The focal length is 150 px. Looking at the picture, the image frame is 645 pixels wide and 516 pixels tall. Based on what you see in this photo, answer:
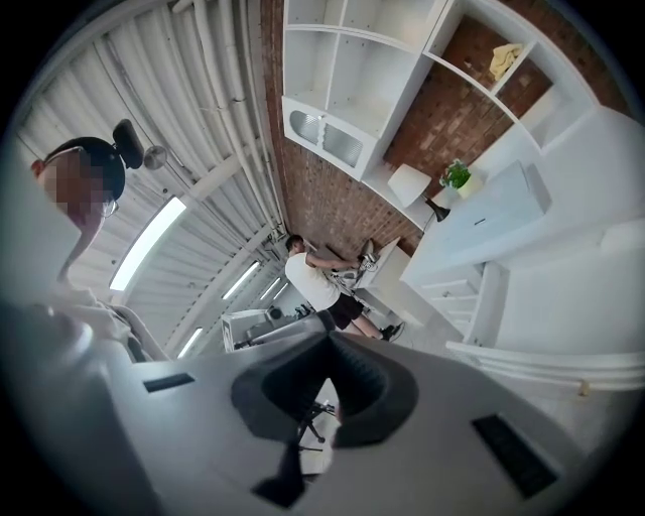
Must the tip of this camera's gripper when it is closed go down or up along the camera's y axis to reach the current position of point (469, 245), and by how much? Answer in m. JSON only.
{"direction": "up", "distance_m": 0.094}

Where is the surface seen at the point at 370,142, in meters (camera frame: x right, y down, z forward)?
(0.191, -0.544, 0.605)

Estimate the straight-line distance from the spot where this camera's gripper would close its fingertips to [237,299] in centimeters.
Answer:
515.6

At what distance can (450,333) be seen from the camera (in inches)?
36.85

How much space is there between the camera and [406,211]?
2.717 feet

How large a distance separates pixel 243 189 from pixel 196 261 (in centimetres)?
147.0

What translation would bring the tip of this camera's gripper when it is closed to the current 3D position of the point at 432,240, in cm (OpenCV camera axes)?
(53.3, -14.1, 58.2)

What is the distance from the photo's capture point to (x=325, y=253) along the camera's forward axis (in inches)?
116.24

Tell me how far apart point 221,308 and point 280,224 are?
3026 millimetres

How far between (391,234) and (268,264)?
3.991 metres

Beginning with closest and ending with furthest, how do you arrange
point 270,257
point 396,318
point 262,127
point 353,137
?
point 353,137, point 262,127, point 396,318, point 270,257

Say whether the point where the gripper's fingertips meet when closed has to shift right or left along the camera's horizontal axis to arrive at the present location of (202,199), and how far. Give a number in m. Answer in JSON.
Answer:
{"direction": "left", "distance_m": 1.479}

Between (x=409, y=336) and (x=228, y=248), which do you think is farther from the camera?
(x=228, y=248)

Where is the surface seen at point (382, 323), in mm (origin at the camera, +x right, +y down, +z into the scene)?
(759, 945, 2029)

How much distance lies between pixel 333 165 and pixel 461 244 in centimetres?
126.3

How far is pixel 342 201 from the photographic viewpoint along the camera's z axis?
1643 millimetres

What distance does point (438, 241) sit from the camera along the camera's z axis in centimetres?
62.0

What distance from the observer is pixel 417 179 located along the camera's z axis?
2.135 ft

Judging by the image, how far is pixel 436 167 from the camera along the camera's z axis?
0.734 m

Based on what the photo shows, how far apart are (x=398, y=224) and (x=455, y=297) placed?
3.147 feet

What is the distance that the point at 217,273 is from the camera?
2.886 meters

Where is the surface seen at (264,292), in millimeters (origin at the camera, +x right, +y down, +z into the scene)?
(-2016, 1092, 4422)

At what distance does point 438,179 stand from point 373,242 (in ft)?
3.682

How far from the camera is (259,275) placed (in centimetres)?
446.0

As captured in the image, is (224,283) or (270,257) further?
(270,257)

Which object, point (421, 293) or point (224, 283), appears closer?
point (421, 293)

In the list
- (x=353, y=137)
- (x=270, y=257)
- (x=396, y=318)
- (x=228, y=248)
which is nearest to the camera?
(x=353, y=137)
